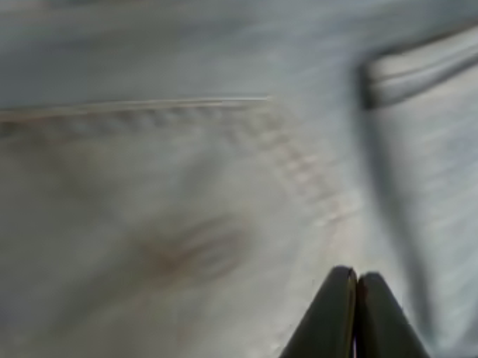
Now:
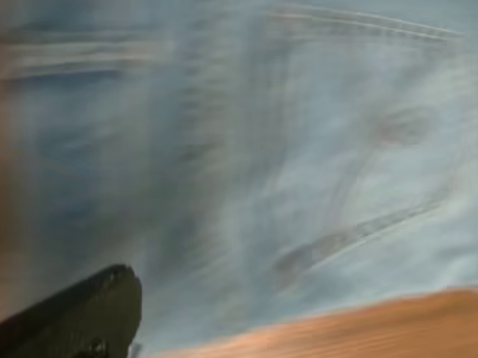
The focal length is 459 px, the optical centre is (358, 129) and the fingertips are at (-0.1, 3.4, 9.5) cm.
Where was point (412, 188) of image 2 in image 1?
[247, 334]
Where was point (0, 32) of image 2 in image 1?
out of view
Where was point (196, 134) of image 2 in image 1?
out of view
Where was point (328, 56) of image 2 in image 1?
[28, 176]
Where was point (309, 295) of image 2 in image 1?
out of view
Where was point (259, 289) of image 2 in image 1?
out of view
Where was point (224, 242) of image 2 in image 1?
out of view
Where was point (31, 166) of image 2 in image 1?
out of view
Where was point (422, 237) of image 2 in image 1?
out of view
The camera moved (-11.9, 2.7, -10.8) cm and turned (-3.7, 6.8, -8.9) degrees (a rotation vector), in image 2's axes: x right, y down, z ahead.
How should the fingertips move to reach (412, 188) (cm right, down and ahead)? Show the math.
Same point in image 1: (247, 334)
Lens distortion: small
Corrected for the turn = (247, 334) rotated by (3.7, -6.8, 8.9) degrees = (162, 283)
Shift in x = 162 - 412 = -250 px
Pixels from centre = 162 - 358 = -196 px
Depth = (focal length × move right - pixels from centre × move ahead) / shift = (459 × (-11.9) - (-196) × (-10.8)) / (-250) = (-5462.1 - 2116.8) / (-250) = -7578.9 / (-250) = 30.3 cm
Right of the camera = (x - centre x) × depth / focal length = (412 - 358) × 30.3 / 459 = 3.6 cm
Down from the camera = (y - centre y) × depth / focal length = (188 - 129) × 30.3 / 459 = 3.9 cm
From the fingertips = (right, down, depth) - fingertips = (3.6, 3.9, 30.3) - (-0.1, 3.4, 9.5) = (3.7, 0.5, 20.8) cm
Between the fingers? no
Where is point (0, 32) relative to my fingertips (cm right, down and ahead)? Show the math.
Same point in image 1: out of view, so can't triangulate
Depth ≈ 18.9 cm
Right of the camera ≈ -15.0 cm
Down from the camera ≈ -4.0 cm
From the fingertips = (right, down, depth) - fingertips = (-15.0, -4.0, 18.9) - (-0.1, 3.4, 9.5) = (-14.9, -7.4, 9.4) cm
Between the fingers? no
